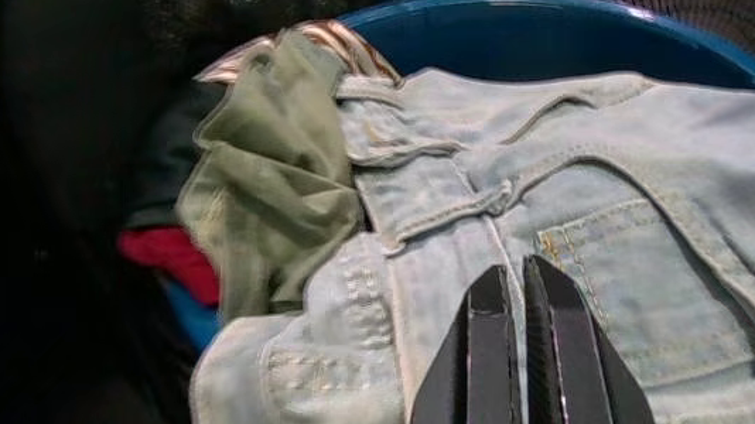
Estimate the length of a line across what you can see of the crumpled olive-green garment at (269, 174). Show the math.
True span ≈ 6.9 cm
Endpoints: (184, 185), (349, 164)
Span in pixels = √((349 − 184)² + (185 − 164)²) = 166 px
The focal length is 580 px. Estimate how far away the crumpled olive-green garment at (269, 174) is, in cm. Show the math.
Distance = focal length × true span / span in pixels = 580 × 6.9 / 166 = 24.1 cm
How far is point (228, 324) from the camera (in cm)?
20.4
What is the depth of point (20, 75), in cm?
37.6
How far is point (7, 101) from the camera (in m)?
0.383
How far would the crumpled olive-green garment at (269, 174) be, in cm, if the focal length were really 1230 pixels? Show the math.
Distance = focal length × true span / span in pixels = 1230 × 6.9 / 166 = 51.1 cm
